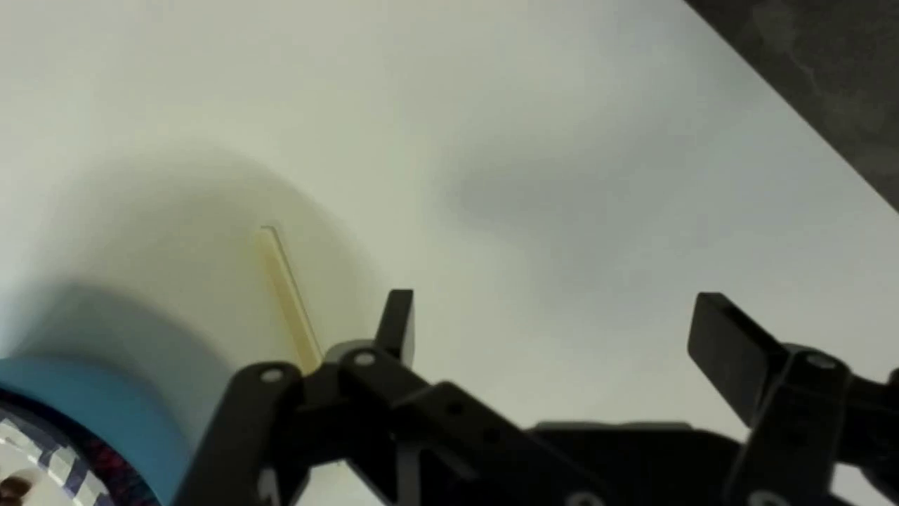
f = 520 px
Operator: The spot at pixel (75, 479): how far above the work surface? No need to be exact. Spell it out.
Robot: eight centimetres
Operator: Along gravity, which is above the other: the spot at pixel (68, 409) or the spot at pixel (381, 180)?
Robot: the spot at pixel (68, 409)
